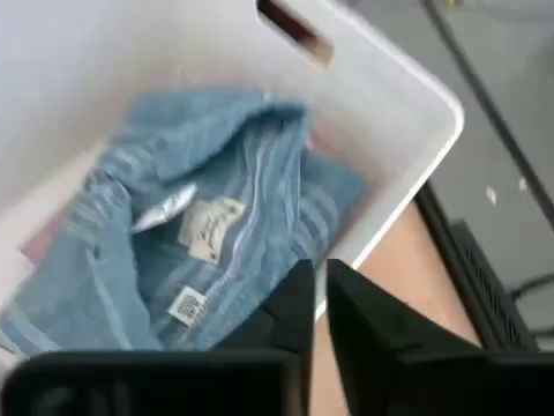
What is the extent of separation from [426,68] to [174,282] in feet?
6.196

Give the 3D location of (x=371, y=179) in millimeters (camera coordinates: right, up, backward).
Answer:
(79, 24, -311)

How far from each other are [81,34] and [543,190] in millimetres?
1870

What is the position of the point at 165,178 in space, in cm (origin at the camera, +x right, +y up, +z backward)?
(-8.6, 2.3, -28.8)

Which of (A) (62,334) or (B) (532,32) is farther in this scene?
(B) (532,32)

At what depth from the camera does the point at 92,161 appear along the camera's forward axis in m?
0.408

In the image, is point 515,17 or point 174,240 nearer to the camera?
point 174,240

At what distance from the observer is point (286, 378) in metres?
0.034

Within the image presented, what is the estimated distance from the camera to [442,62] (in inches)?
72.71

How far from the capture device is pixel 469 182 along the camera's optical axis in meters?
1.578

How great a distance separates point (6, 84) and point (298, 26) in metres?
0.251

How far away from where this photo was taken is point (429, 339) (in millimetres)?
60

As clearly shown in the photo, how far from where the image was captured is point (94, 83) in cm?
37.8

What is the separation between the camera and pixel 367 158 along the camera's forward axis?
0.998 feet

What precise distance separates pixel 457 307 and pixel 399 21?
74.65 inches

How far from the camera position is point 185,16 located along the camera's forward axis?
34.2 centimetres

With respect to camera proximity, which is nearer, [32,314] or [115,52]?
[32,314]

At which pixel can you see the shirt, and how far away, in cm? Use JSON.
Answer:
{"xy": [199, 243], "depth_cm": 27.6}
